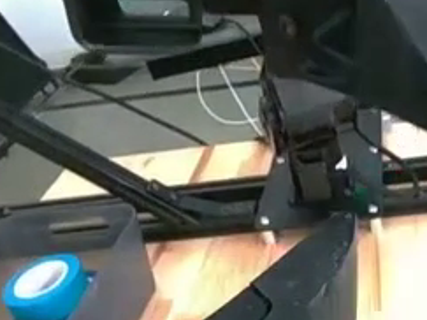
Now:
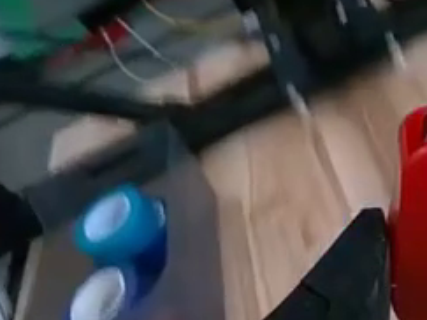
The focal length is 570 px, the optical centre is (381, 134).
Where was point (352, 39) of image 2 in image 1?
[342, 190]
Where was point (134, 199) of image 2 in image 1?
[72, 269]
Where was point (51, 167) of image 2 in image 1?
[42, 199]
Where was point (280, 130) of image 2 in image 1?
[242, 252]
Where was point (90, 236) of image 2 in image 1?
[17, 289]
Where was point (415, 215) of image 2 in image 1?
moved
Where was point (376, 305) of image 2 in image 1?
on the gripper
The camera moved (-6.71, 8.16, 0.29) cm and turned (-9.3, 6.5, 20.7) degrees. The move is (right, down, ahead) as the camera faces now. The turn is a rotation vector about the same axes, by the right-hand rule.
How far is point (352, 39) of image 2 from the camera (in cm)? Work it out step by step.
Match in image 1: (342, 190)
Lens distortion: small
Corrected for the turn = (342, 190) rotated by (9.3, -6.5, -20.7) degrees = (284, 121)
Shift in y = 121 - 39 = 82 px
Pixels from centre = 121 - 134 = -13 px
Depth = (focal length * move down - pixels from centre * move ahead) / shift = (570 * 8.16 - (-13) * 0.29) / 82 = (4651.2 - (-3.77)) / 82 = 4654.97 / 82 = 56.8 cm
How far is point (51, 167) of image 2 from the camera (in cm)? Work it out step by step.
Match in image 1: (42, 199)
Lens distortion: too large to triangulate
Estimated depth ≈ 64.5 cm
